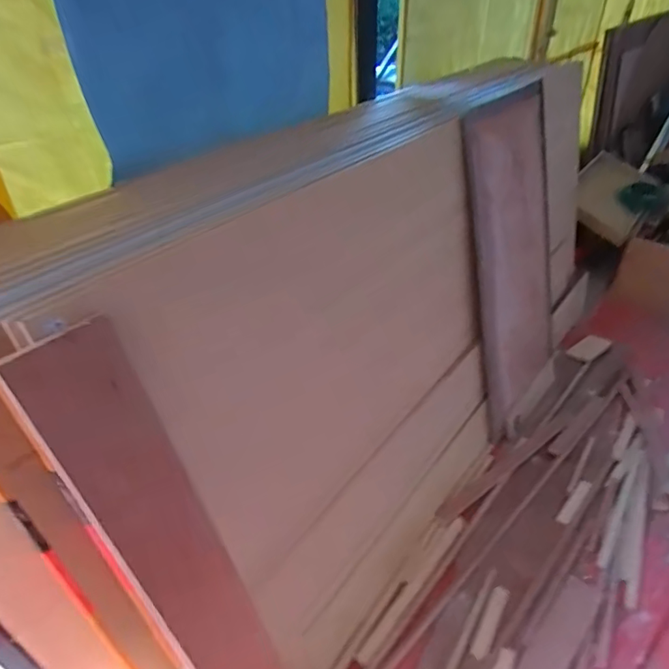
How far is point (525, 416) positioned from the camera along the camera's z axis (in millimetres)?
2028

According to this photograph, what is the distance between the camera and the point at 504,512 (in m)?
1.692

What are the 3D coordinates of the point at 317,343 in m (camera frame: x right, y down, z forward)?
(-0.038, 0.021, 1.104)

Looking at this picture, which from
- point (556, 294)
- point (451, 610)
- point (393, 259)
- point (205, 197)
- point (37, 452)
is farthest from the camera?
point (556, 294)

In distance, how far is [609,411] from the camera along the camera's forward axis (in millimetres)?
2009

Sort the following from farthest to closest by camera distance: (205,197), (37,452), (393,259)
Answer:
(393,259) → (205,197) → (37,452)

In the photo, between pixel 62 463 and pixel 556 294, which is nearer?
pixel 62 463

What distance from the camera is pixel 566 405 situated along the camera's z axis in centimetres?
203.3

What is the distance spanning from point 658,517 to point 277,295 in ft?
5.042

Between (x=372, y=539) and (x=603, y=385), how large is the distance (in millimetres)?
1323

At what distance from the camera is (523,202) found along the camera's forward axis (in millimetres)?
1646

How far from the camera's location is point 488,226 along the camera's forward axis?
1.524 metres

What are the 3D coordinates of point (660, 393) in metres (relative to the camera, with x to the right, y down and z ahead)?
(1.374, 0.248, 2.058)

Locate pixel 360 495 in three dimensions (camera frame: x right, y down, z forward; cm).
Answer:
(7.1, 44.2, 134.6)

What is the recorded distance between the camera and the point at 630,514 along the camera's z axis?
1.644m

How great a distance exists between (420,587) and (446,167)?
1.226 m

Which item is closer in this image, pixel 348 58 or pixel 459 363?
pixel 348 58

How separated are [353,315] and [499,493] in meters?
1.015

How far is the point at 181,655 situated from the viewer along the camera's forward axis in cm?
90.4

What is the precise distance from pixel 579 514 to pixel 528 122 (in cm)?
132.3

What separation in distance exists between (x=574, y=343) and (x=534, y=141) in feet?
3.761

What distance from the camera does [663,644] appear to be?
4.435 feet

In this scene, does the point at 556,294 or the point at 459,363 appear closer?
the point at 459,363
